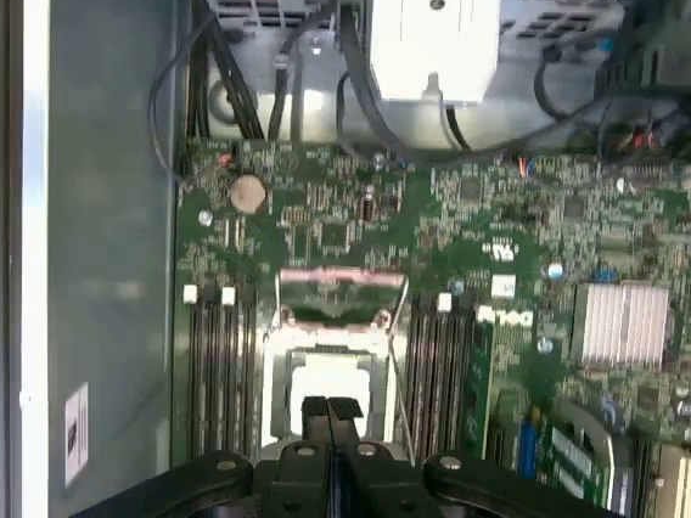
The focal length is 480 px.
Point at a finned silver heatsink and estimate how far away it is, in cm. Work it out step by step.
Pixel: (619, 317)
Edge pixels: (574, 322), (665, 326)
Apparent span = sqrt((665 - 574)^2 + (326 - 322)^2) = 91 px
Actual span: about 4.8 cm
Depth = focal length * actual span / apparent span = 480 * 4.8 / 91 = 25.3 cm
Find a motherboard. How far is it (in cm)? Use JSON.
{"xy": [498, 304], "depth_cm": 27.6}
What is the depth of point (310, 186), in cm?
27.3
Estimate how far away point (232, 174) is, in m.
0.273
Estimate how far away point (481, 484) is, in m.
0.097
